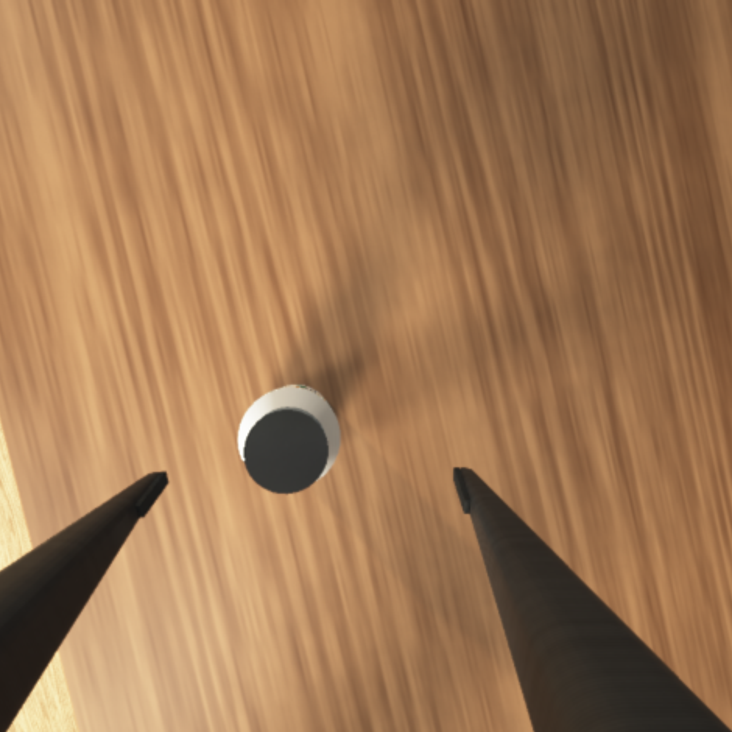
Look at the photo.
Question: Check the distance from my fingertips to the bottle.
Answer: 2.5 cm

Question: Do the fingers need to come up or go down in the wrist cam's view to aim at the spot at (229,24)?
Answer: up

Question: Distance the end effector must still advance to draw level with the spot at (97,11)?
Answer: 18.7 cm

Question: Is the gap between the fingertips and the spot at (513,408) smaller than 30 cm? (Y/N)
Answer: Y

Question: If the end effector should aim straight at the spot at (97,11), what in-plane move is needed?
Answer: left 13.6 cm / up 17.8 cm

